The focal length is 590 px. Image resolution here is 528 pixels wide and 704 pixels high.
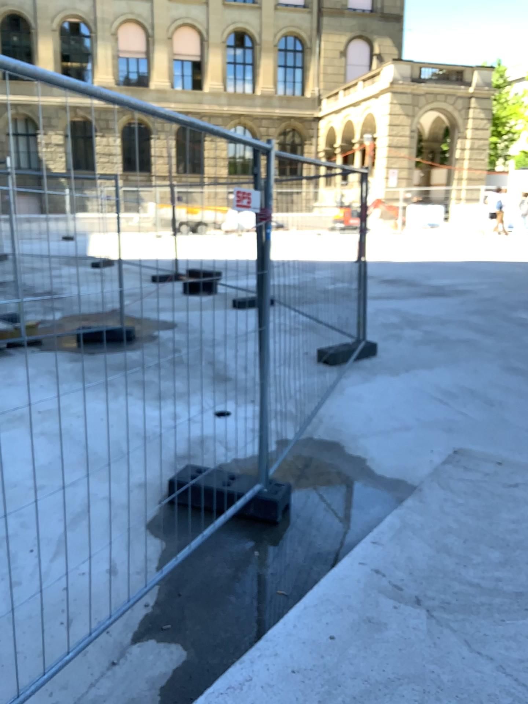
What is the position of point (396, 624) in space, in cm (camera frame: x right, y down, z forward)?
(49, 103, 223)

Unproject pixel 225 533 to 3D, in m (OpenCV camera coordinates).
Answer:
(-0.21, 0.95, 3.08)

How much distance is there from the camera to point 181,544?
3.04m

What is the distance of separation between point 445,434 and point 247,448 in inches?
57.7

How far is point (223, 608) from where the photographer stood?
2.53 metres

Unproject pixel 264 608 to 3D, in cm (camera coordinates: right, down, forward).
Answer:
(0, 111, 254)

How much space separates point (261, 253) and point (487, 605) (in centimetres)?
186

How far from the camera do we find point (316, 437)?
173 inches

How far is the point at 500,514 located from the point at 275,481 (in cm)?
126

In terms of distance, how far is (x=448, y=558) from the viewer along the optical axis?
270 centimetres

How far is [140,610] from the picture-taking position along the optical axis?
2531 millimetres

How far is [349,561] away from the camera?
2643mm

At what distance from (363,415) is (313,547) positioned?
1.90 m

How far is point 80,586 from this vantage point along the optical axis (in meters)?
2.60

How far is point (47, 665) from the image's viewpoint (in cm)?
223

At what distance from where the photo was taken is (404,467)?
384 centimetres
